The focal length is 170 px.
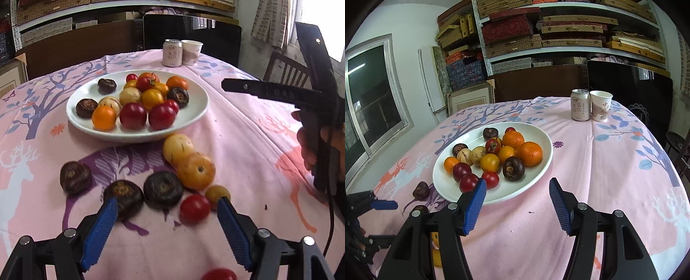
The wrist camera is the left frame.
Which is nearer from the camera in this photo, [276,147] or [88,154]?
[88,154]

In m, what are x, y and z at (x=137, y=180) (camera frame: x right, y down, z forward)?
(-0.042, 0.048, 0.194)

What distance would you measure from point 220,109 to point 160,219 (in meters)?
0.252

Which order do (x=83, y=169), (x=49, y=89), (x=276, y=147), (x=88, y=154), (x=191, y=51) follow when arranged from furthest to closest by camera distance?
1. (x=191, y=51)
2. (x=49, y=89)
3. (x=276, y=147)
4. (x=88, y=154)
5. (x=83, y=169)

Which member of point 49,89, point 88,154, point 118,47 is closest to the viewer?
point 88,154

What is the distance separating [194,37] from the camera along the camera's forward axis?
3.911ft

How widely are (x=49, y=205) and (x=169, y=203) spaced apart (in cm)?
14.5

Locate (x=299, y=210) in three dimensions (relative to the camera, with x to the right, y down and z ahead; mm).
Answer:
(171, 88, 163)

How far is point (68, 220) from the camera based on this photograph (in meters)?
0.142

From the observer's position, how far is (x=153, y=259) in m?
0.127

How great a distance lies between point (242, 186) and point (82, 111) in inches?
10.49

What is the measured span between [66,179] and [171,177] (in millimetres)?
121

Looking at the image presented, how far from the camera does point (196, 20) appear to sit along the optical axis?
3.639ft

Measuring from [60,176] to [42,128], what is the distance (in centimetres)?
15.6

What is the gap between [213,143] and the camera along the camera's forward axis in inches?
9.99

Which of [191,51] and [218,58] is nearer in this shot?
[191,51]

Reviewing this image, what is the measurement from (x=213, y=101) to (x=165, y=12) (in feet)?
3.916

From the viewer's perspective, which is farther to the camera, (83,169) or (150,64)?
(150,64)

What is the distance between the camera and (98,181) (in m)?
0.187

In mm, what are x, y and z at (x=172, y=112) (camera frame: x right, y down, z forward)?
(1, -39, 239)

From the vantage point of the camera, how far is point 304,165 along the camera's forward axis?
0.744 ft

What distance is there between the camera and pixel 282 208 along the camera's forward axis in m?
0.167

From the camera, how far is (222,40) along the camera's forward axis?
1306mm
